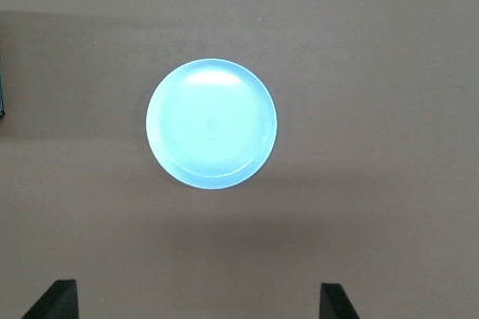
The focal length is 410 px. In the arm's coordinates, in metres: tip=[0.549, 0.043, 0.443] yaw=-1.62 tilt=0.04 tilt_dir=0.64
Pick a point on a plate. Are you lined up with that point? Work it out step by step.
Plate: at (212, 123)
Where the gripper would land: (228, 159)
Offset right in the picture ≈ -0.022 m
Offset up in the picture ≈ 0.053 m
Picture right, in the arm's axes = (cos(yaw), sin(yaw)) = (cos(-1.62), sin(-1.62)) = (-0.049, -0.999)
Picture up, in the arm's axes = (-sin(yaw), cos(yaw)) = (0.999, -0.049)
Move = offset right · picture right + offset up · picture up = -0.022 · (-0.049, -0.999) + 0.053 · (0.999, -0.049) = (0.054, 0.019) m
New position = tip + move = (0.549, 0.043) + (0.054, 0.019) = (0.603, 0.062) m
Length of the move = √(0.054² + 0.019²) = 0.057 m
Lined up (within 0.02 m)? 0.057 ≥ 0.02, so no
